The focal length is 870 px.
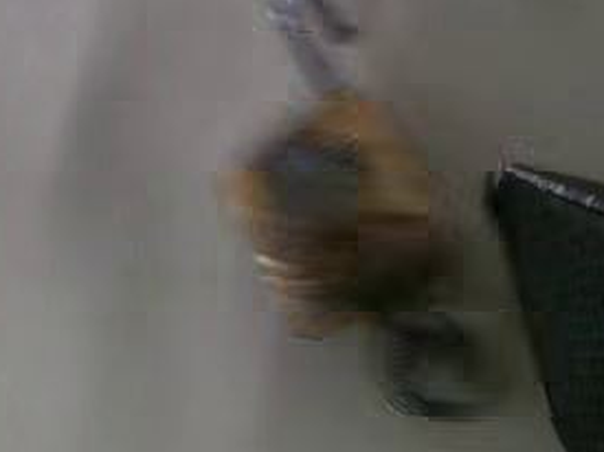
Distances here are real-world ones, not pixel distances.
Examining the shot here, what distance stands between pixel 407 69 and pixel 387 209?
0.023 meters

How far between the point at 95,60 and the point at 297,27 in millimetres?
33

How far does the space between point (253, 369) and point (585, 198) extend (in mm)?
44

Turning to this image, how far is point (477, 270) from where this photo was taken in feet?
0.337

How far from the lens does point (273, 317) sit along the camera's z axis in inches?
4.26

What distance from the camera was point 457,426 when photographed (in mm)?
98

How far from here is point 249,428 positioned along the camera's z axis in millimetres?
107

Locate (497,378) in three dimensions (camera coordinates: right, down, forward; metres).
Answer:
(0.020, 0.016, 0.098)

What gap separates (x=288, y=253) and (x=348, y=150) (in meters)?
0.013

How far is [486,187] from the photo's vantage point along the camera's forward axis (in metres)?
0.104

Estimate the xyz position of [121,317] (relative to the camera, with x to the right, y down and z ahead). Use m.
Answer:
(-0.024, 0.012, 0.117)

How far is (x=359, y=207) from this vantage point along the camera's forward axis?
0.094 metres

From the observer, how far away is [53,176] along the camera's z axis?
0.125 m

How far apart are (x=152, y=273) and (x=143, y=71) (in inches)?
1.15

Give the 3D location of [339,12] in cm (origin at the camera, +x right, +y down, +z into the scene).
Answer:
(0.5, -2.7, 11.2)

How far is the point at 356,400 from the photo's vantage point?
10.3cm

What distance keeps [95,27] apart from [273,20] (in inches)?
1.19

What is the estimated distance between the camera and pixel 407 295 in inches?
3.96
